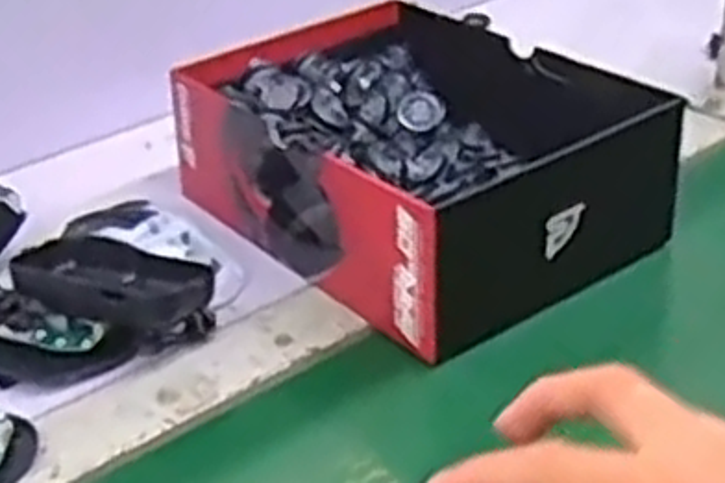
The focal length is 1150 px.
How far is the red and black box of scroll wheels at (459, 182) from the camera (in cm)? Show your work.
Opposite edges: (171, 69), (666, 241)
Physical size ≈ 31.3 cm
Size in the image = sqrt((666 - 171)^2 + (241 - 69)^2) = 524 px
Depth = focal length * physical size / size in the image = 1150 * 31.3 / 524 = 68.7 cm
